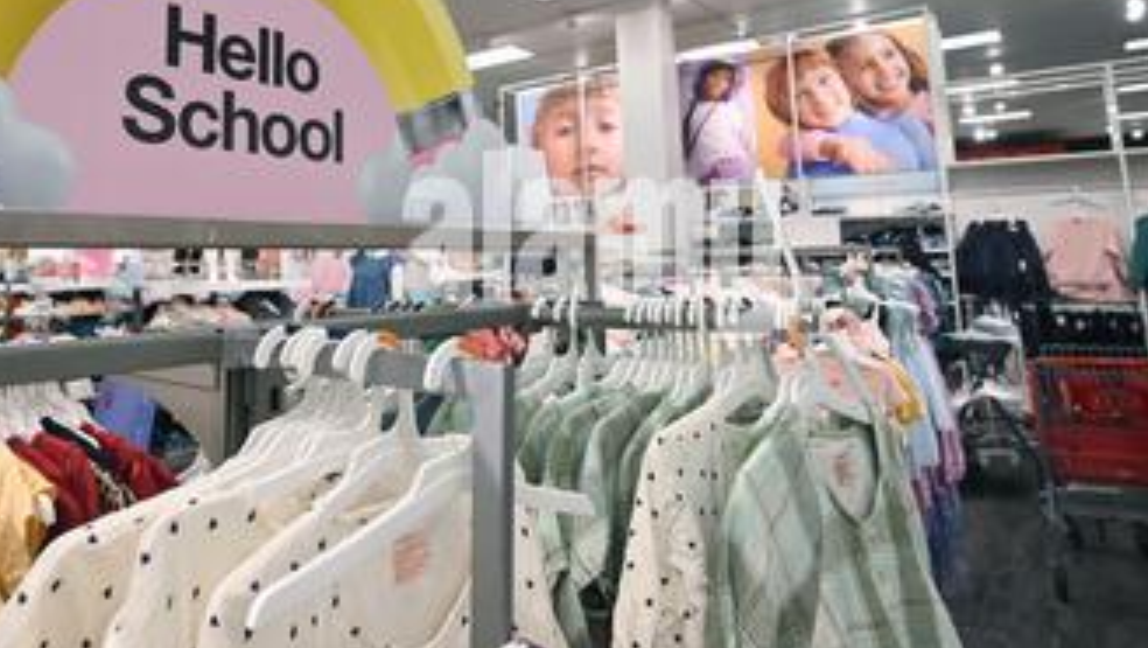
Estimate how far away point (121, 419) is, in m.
2.04
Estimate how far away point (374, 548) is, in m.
0.67
